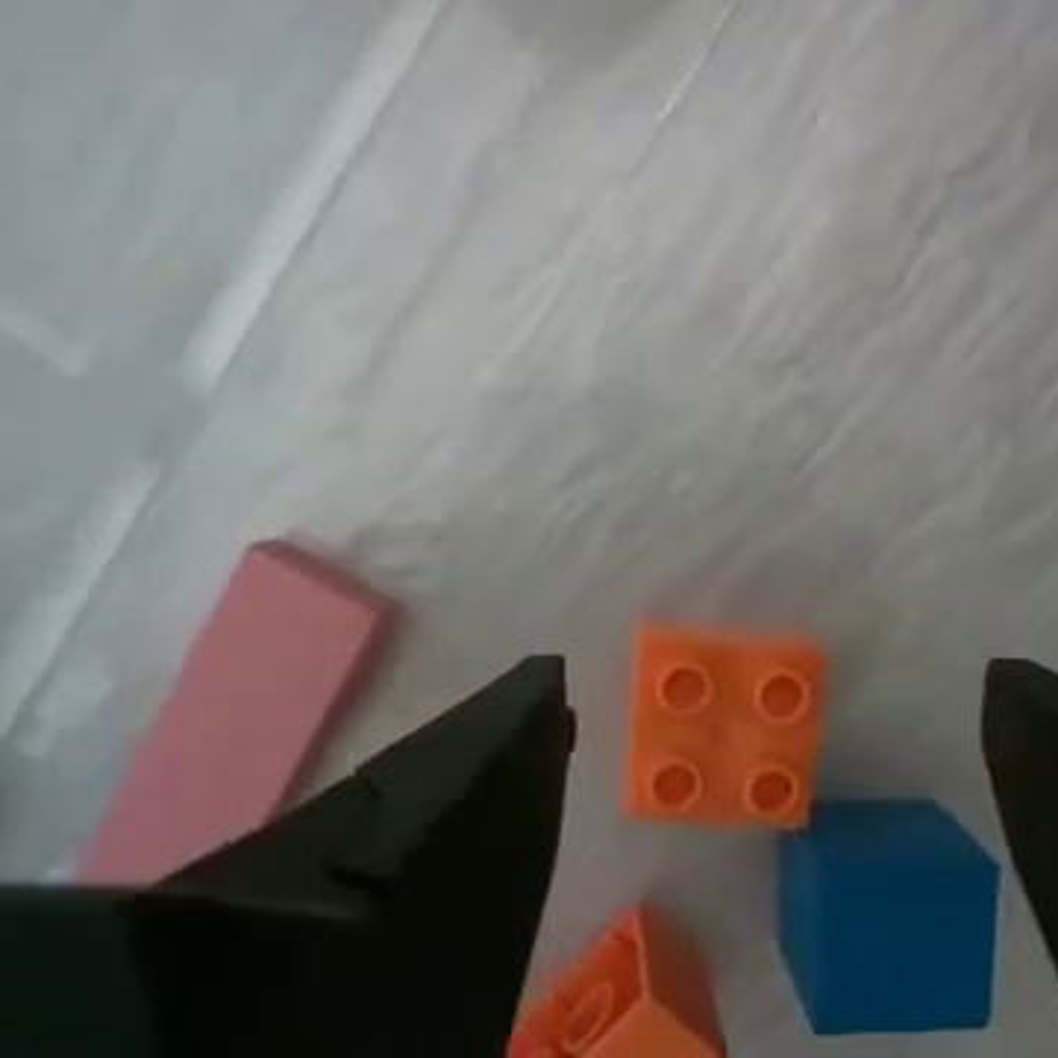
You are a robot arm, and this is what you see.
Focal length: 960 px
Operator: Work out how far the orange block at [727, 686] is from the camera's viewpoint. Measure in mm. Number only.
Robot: 158
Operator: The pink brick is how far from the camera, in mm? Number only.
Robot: 158
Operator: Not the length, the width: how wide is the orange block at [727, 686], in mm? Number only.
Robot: 31
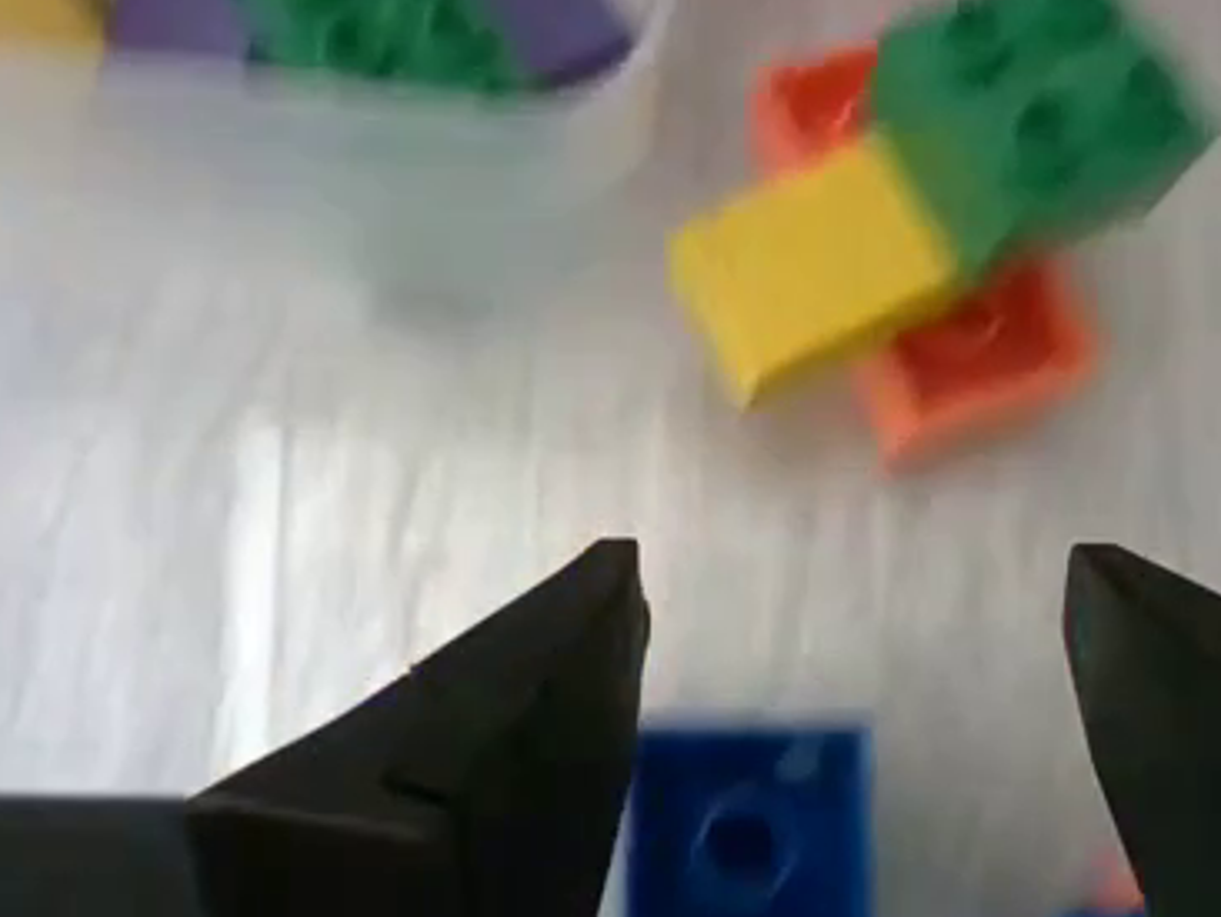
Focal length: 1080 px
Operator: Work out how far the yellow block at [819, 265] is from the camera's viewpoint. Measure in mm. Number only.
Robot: 148
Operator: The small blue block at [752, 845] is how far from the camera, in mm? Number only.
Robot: 143
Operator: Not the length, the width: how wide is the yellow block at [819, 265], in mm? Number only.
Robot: 35
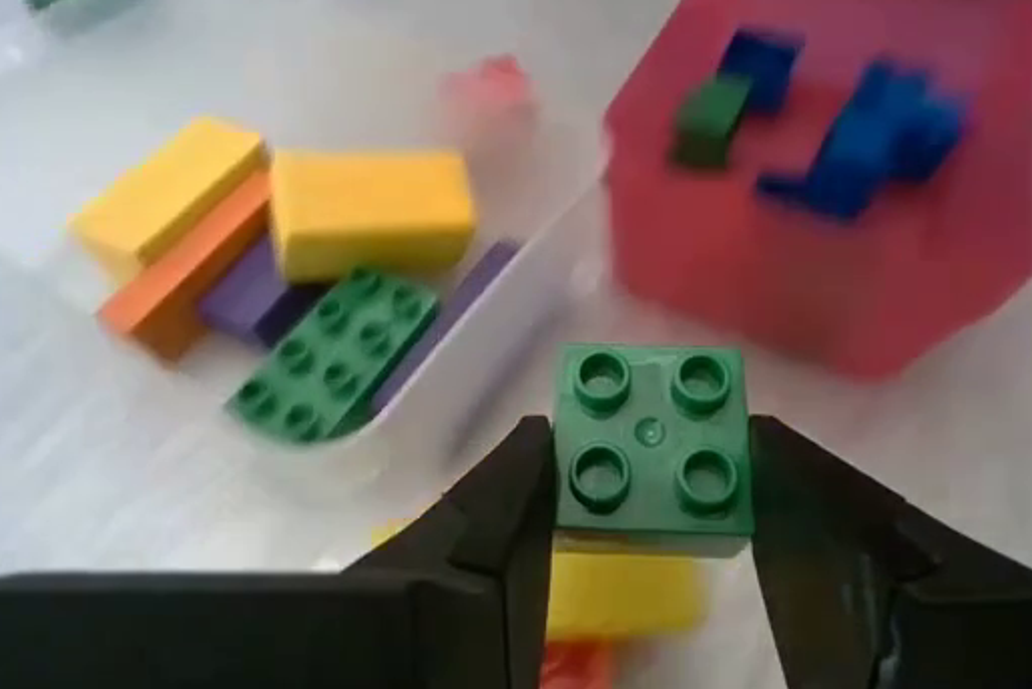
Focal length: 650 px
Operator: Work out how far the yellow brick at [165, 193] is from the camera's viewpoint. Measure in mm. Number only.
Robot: 210
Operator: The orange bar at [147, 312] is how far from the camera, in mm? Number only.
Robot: 192
